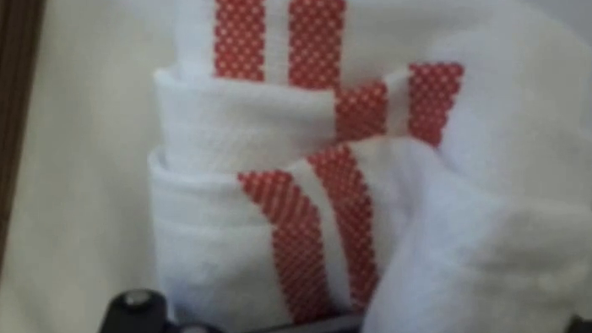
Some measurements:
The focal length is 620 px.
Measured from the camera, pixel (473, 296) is 4.2 in away.
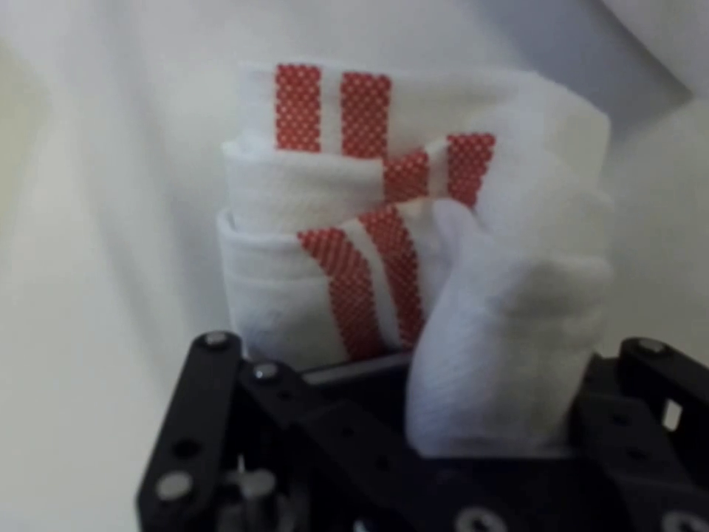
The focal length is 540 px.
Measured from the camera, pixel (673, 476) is 3.3 in away.
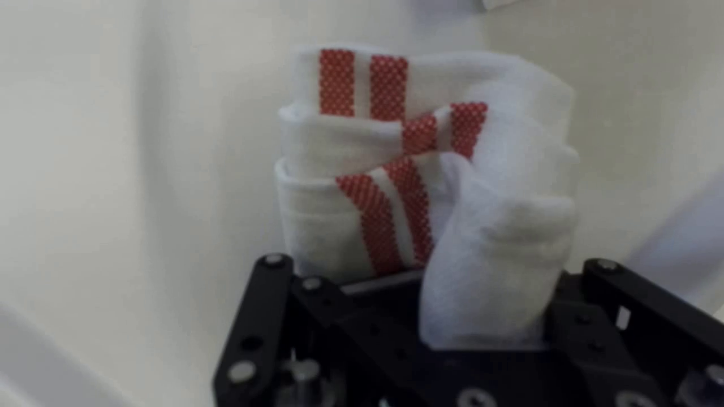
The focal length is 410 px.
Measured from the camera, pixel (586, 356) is 3.4 in away.
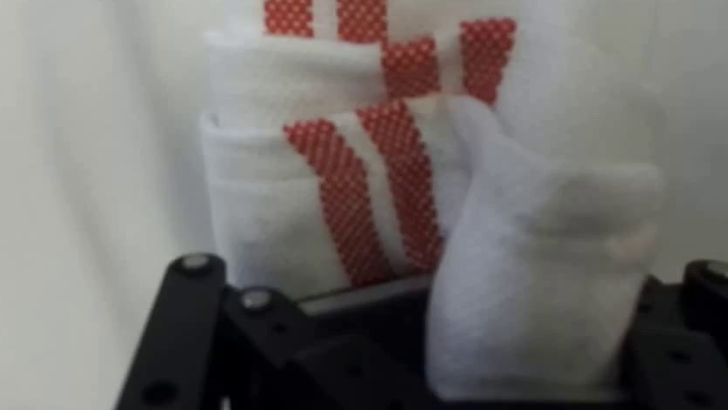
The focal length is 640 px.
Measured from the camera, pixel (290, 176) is 5.1 in away.
